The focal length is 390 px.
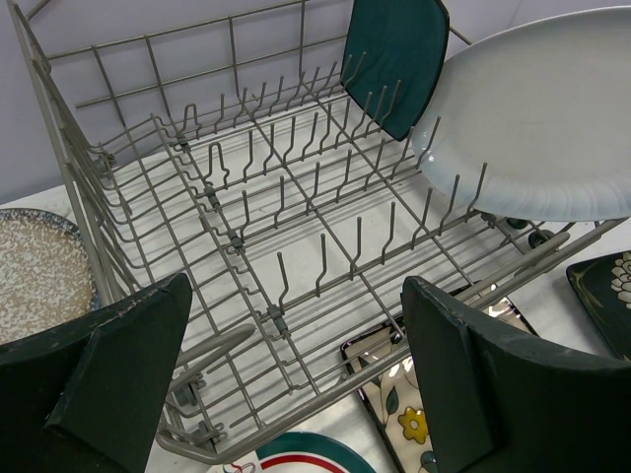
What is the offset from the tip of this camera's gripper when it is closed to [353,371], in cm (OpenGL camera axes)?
(5.3, -12.1, -25.7)

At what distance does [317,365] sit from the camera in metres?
0.420

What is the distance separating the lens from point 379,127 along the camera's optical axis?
0.568m

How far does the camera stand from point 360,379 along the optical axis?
27.7 centimetres

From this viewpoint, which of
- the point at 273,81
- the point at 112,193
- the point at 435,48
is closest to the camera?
the point at 435,48

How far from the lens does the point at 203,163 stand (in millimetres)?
559

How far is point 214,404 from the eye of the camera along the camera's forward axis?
38.6 cm

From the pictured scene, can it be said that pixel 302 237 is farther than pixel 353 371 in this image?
Yes

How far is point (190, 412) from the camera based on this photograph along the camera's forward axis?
0.387m

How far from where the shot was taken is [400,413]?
38.6 cm

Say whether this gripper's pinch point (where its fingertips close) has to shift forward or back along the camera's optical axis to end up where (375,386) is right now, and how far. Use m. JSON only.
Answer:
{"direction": "forward", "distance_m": 0.248}

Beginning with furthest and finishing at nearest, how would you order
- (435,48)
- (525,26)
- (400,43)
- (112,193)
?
(112,193), (400,43), (435,48), (525,26)

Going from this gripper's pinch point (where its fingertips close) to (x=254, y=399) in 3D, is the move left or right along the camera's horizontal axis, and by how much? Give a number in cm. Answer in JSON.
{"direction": "left", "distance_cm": 4.9}

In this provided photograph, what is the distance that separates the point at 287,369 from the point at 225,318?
0.299ft

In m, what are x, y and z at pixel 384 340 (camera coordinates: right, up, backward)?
(0.083, -0.109, -0.421)

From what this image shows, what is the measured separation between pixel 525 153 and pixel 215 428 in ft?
1.396

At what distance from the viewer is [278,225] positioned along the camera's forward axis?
1.678 ft

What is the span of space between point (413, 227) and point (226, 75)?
34.2 centimetres

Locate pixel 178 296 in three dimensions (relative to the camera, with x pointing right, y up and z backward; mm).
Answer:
(-46, -20, -139)

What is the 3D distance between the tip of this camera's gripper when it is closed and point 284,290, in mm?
319

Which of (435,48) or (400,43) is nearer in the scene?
(435,48)

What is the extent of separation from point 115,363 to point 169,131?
1.736ft

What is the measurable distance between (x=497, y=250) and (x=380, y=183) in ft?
0.597

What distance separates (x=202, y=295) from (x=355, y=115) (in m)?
0.380

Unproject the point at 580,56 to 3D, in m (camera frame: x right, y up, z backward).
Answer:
(0.251, 0.170, -0.353)

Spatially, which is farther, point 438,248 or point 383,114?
point 383,114

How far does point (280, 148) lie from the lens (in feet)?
1.924
